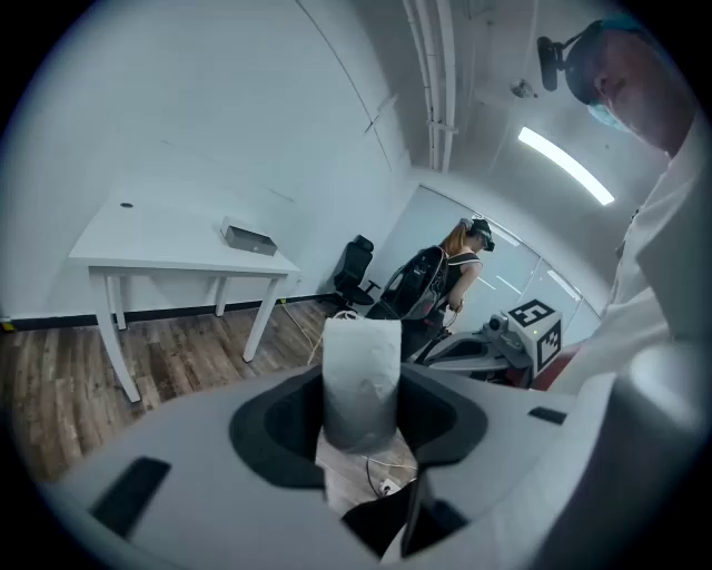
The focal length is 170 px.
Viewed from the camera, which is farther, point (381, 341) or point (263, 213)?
point (263, 213)

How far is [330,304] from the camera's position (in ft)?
7.805

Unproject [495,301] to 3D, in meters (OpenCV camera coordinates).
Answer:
(1.793, 0.209, 1.804)

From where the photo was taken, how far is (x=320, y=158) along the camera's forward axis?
1015 mm

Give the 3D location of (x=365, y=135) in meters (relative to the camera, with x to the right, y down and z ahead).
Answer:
(0.068, -1.275, 1.137)

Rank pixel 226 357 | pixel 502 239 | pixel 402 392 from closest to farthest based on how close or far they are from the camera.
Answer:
pixel 402 392, pixel 226 357, pixel 502 239

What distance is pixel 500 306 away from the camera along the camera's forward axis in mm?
1782

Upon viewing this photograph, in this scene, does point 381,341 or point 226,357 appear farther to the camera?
point 226,357

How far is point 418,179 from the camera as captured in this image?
204.4 centimetres

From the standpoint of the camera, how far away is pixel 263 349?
1.068 m

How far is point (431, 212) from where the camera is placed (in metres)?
2.041

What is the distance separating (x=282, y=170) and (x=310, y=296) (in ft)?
4.972

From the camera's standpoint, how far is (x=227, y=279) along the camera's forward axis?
0.952 meters

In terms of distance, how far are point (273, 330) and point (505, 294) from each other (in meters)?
2.678

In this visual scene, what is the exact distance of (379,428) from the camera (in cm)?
7.4

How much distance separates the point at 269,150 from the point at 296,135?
199 mm

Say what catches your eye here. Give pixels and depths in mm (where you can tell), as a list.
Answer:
- flat grey box [250, 238]
- white cylinder [361, 379]: 78 mm
- white table [145, 241]

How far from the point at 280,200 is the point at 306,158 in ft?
1.098
